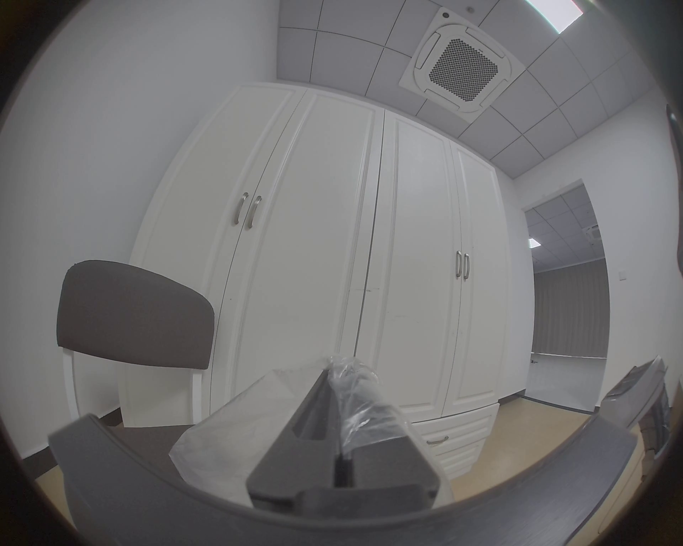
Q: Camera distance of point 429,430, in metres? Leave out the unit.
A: 0.510
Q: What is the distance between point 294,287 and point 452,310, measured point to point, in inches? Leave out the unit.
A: 22.2
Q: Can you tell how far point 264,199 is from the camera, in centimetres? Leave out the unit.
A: 52.9
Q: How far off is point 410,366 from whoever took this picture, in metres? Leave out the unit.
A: 0.547
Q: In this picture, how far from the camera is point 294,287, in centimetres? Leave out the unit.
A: 50.9
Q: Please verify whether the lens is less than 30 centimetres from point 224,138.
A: no
